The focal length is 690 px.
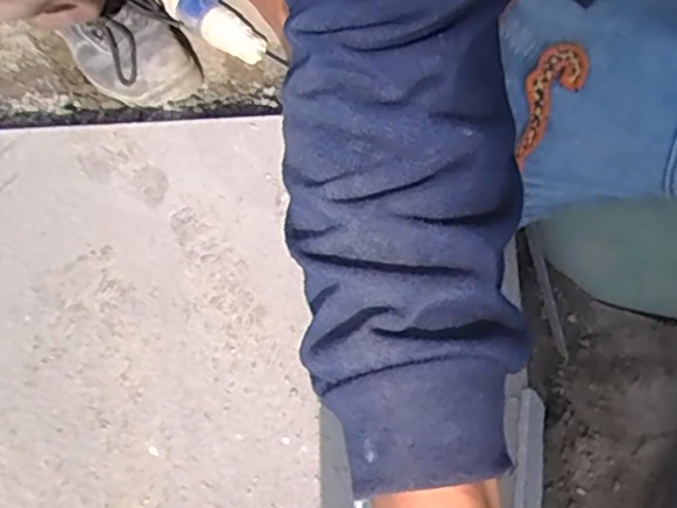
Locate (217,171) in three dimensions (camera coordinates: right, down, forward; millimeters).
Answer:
(-120, -82, 705)

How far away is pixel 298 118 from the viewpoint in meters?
0.26

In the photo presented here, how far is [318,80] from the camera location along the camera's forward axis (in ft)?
0.82

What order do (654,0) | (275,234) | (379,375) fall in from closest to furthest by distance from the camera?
(379,375) → (654,0) → (275,234)

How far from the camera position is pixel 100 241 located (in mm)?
695

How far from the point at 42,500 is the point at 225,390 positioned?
6.90 inches

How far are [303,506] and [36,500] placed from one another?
0.752 feet

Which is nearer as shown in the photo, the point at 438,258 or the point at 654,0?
the point at 438,258

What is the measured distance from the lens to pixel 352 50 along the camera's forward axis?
237 mm

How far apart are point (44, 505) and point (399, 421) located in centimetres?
50.3

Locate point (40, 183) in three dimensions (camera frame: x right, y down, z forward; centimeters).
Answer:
(-29.9, -7.1, 72.6)

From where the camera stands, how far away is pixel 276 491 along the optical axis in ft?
1.95

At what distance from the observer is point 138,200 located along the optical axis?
2.328ft

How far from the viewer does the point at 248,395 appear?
625 millimetres

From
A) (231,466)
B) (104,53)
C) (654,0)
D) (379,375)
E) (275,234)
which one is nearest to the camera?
(379,375)

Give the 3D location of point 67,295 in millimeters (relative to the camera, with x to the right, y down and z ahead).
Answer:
(-255, 39, 680)

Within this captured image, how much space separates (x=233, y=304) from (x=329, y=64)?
1.428 feet

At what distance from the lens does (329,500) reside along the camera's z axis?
1.917ft

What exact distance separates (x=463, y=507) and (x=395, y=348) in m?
0.05

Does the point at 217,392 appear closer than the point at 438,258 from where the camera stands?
No

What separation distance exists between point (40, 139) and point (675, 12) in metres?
0.62

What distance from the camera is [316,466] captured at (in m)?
0.60

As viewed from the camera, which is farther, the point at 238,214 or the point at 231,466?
the point at 238,214
